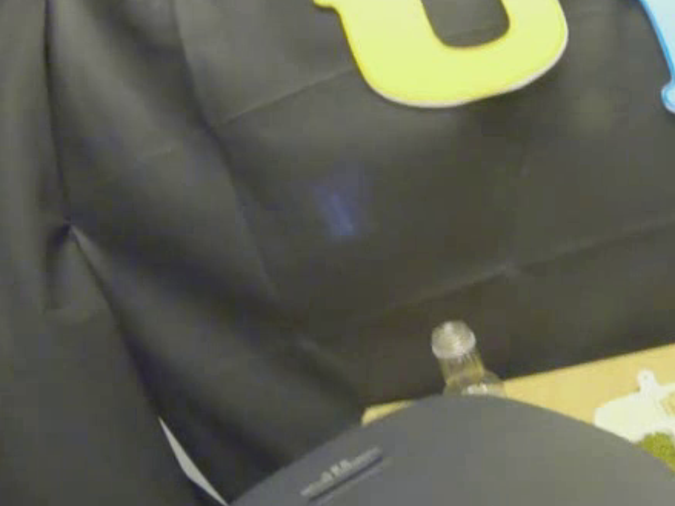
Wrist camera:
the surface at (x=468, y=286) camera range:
70.3 centimeters
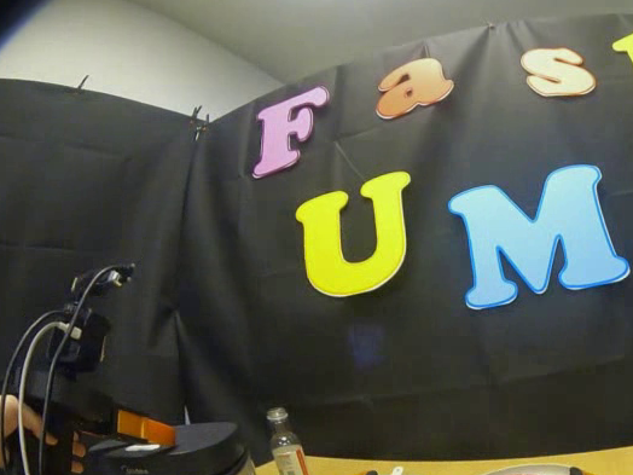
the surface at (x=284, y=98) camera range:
126.1 centimeters
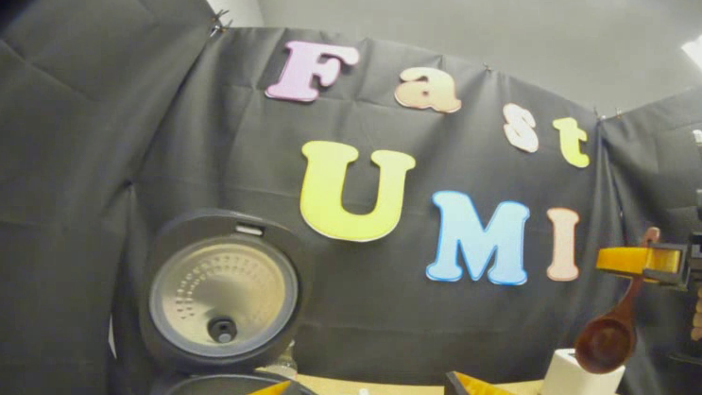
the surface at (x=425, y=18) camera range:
198.7 centimeters
